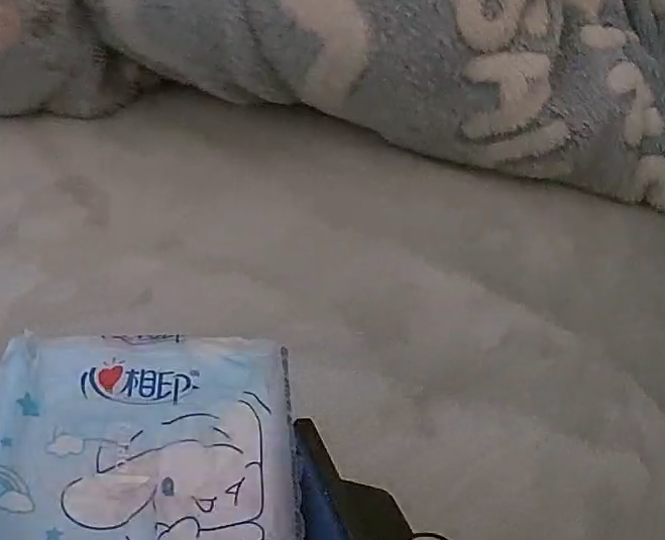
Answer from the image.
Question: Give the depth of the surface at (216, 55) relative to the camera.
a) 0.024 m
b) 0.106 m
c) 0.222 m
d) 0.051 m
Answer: c) 0.222 m

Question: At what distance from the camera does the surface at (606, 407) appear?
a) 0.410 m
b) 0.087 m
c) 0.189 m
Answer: c) 0.189 m

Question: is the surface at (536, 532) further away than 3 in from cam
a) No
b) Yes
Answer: b) Yes

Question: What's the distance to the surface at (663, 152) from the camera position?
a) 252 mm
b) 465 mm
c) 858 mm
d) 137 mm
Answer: a) 252 mm

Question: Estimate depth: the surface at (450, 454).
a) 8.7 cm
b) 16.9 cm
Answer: b) 16.9 cm

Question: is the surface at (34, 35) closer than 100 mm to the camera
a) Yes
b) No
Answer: b) No

